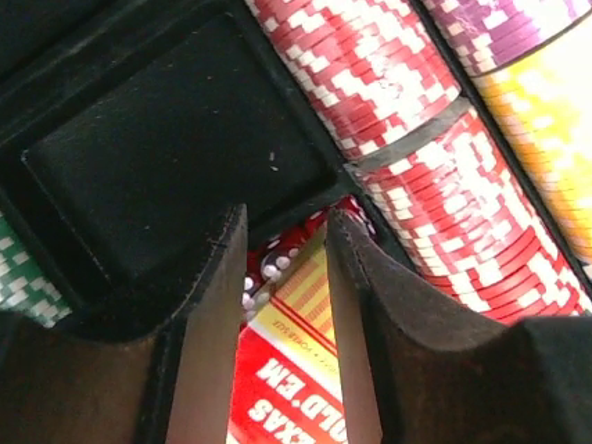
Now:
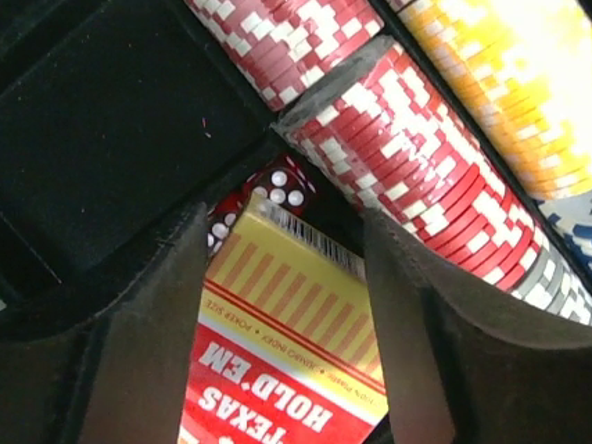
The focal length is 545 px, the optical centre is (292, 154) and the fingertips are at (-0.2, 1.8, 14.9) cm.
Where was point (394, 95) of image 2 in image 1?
[464, 157]
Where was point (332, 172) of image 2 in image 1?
[393, 216]
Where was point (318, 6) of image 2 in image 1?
[406, 70]
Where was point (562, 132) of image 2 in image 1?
out of view
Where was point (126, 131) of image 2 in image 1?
[198, 157]
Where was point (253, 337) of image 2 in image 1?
[311, 359]
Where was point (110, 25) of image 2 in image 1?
[192, 57]
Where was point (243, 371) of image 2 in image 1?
[296, 389]
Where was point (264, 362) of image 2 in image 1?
[317, 384]
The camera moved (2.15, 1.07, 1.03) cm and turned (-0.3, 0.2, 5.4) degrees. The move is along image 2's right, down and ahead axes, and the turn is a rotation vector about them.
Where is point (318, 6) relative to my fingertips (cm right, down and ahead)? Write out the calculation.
Match in image 1: (406, 70)
Lens distortion: small
With the camera's turn undone = (406, 70) rotated by (0.3, -0.2, -5.4) degrees = (396, 57)
Parallax in x = 396 − 318 = 78 px
Pixels from centre = 396 − 292 = 104 px
Depth = (focal length × move right − pixels from centre × move ahead) ÷ parallax = (545 × 2.15 − 104 × 1.03) ÷ 78 = (1171.75 − 107.12) ÷ 78 = 1064.63 ÷ 78 = 13.6 cm
Right of the camera = (x − centre x) × depth ÷ focal length = (318 − 292) × 13.6 ÷ 545 = 0.6 cm
Down from the camera = (y − centre y) × depth ÷ focal length = (6 − 154) × 13.6 ÷ 545 = -3.7 cm
From the fingertips = (right, down, depth) − fingertips = (0.6, -3.7, 13.6) − (-0.2, 1.8, 14.9) = (0.8, -5.5, -1.3) cm
Is that point where the fingertips would close? no
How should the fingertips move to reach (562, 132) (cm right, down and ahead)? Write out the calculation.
Match in image 1: out of view, so can't triangulate
Estimated depth ≈ 13.9 cm
Right of the camera = (x − centre x) × depth ÷ focal length = (562 − 292) × 13.9 ÷ 545 = 6.9 cm
Down from the camera = (y − centre y) × depth ÷ focal length = (132 − 154) × 13.9 ÷ 545 = -0.6 cm
From the fingertips = (right, down, depth) − fingertips = (6.9, -0.6, 13.9) − (-0.2, 1.8, 14.9) = (7.1, -2.4, -1.0) cm
Is that point where the fingertips would close? no
